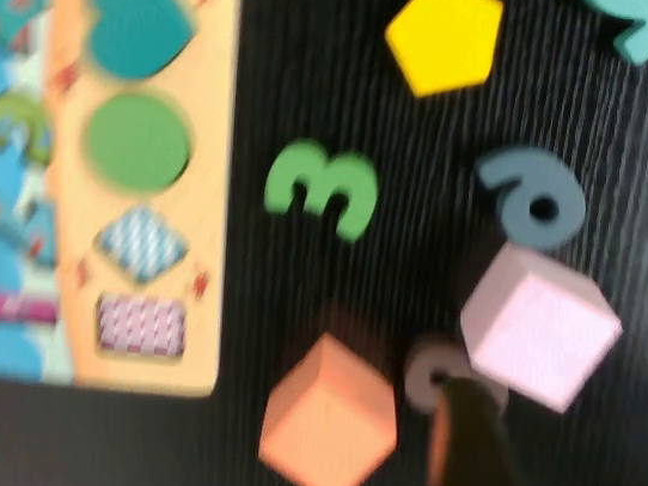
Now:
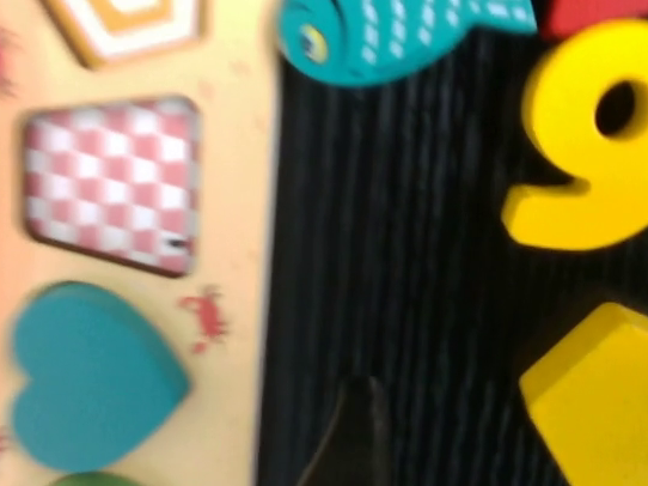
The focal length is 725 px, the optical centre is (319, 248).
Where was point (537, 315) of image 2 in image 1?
out of view
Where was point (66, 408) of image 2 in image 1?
[120, 41]
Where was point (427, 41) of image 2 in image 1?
out of view
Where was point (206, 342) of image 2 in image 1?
[203, 1]
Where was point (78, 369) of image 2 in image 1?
[127, 15]
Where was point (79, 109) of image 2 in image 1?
out of view
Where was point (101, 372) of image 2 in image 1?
[141, 17]
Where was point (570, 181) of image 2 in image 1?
out of view
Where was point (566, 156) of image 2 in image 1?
out of view
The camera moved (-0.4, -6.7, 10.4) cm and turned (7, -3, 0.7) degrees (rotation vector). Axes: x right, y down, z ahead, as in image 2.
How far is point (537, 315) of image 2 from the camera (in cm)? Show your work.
Same point in image 1: out of view, so can't triangulate
Depth by eye ≈ 13.1 cm
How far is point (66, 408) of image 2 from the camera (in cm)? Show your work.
Same point in image 1: (120, 41)
Lens distortion: small
Corrected for the turn = (120, 41) rotated by (-7, 3, -0.7) degrees = (163, 138)
Parallax in y = 138 − 408 = -270 px
Pixels from centre = 138 − 248 = -110 px
Depth = (focal length × move down − pixels from centre × move ahead) / parallax = (725 × (-6.7) − (-110) × 10.4) / (-270) = (-4857.5 − (-1144)) / (-270) = -3713.5 / (-270) = 13.8 cm
